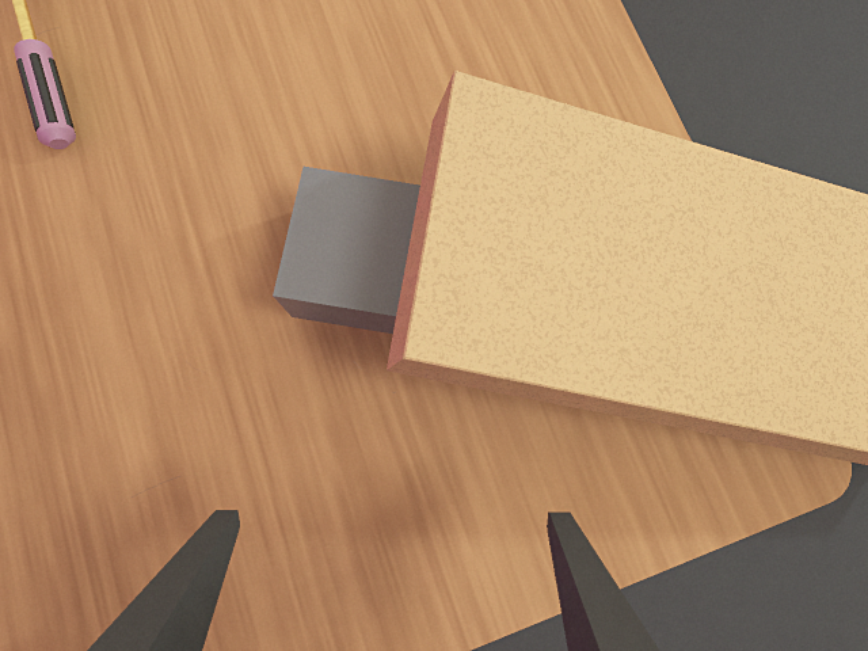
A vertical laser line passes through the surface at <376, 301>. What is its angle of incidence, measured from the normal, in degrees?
0
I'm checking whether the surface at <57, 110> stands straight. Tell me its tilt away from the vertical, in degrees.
38
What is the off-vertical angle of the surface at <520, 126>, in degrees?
78
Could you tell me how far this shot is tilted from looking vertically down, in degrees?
13
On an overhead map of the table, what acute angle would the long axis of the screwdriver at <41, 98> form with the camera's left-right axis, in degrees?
69
